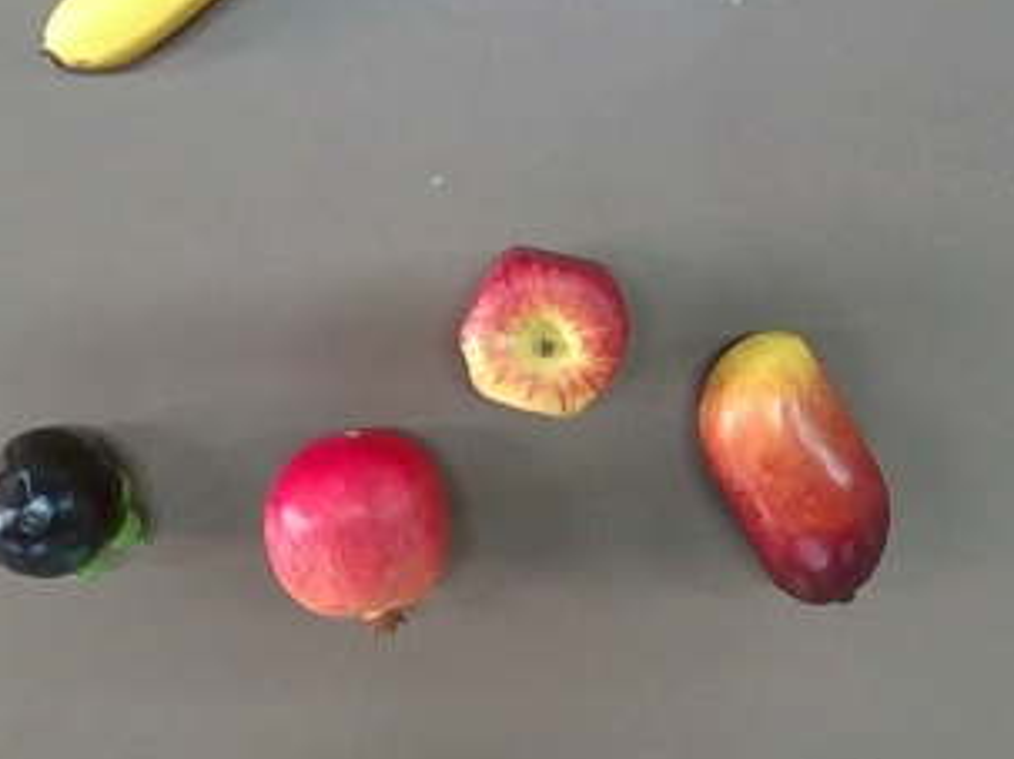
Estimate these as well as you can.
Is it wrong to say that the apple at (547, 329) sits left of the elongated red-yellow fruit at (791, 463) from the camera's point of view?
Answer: no
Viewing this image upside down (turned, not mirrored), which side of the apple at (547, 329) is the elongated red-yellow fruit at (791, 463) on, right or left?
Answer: left
